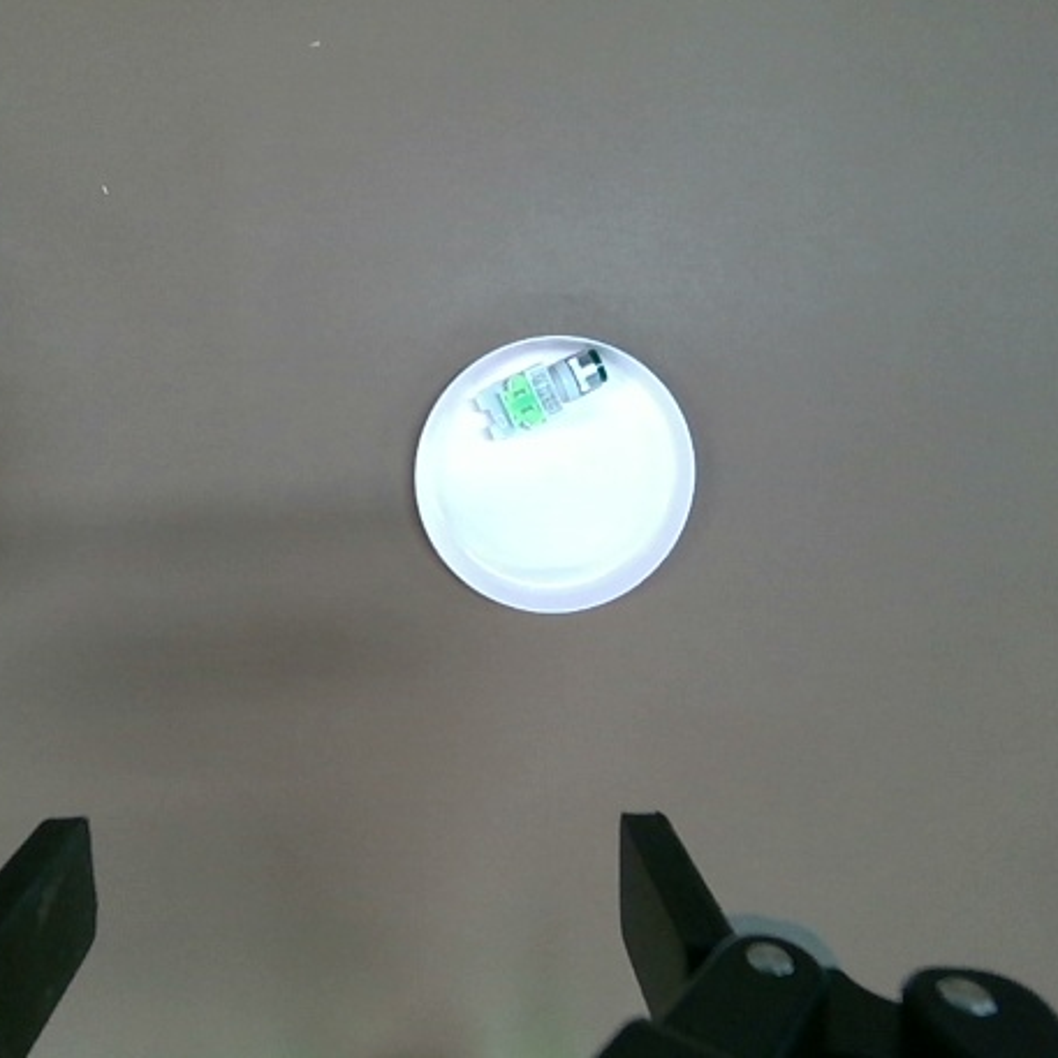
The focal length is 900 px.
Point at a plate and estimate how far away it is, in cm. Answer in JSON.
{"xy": [552, 515], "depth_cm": 61.0}
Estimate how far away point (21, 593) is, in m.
0.634
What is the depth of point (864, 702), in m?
0.624
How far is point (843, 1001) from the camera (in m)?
0.102
